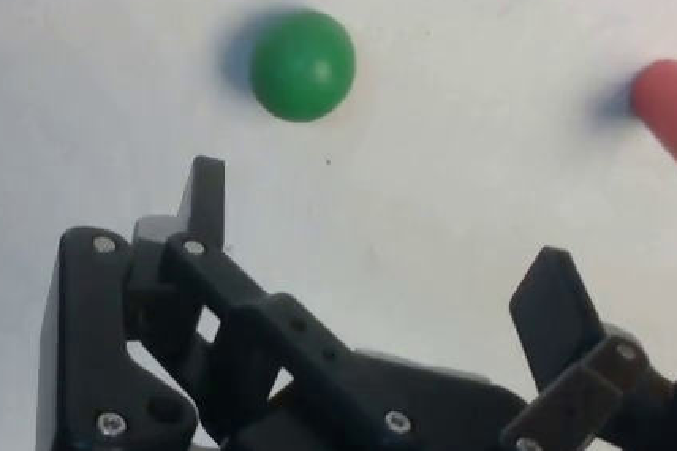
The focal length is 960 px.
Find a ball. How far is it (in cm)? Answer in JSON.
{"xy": [302, 62], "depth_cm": 37.7}
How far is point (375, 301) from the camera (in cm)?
50.5
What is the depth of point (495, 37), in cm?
41.8
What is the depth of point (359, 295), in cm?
50.1
